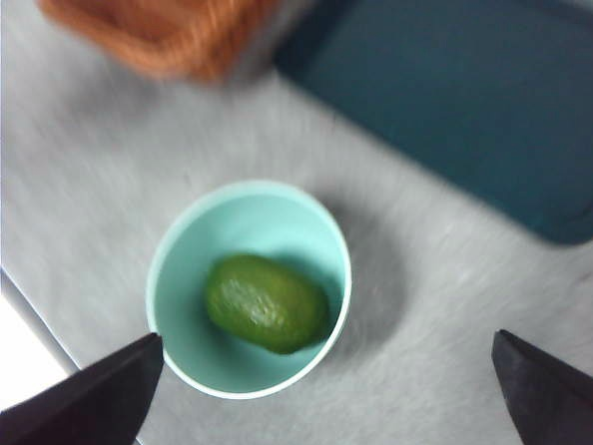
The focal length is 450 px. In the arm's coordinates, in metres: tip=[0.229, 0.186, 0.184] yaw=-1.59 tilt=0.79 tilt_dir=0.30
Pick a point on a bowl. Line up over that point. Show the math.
Bowl: pixel (165, 259)
Where the gripper would land: (408, 382)
Offset right in the image ≈ -0.127 m
Offset up in the image ≈ 0.065 m
Image right, in the arm's axes = (cos(yaw), sin(yaw)) = (cos(-1.59), sin(-1.59)) = (-0.019, -1.000)
Image up, in the arm's axes = (-sin(yaw), cos(yaw)) = (1.000, -0.019)
Move = offset right × image right + offset up × image up = -0.127 × (-0.019, -1.000) + 0.065 × (1.000, -0.019) = (0.067, 0.126) m
Target = tip + move = (0.229, 0.186) + (0.067, 0.126) = (0.296, 0.312) m
Distance to move = √(0.067² + 0.126²) = 0.143 m
Already lined up (within 0.02 m)? 0.143 ≥ 0.02, so no
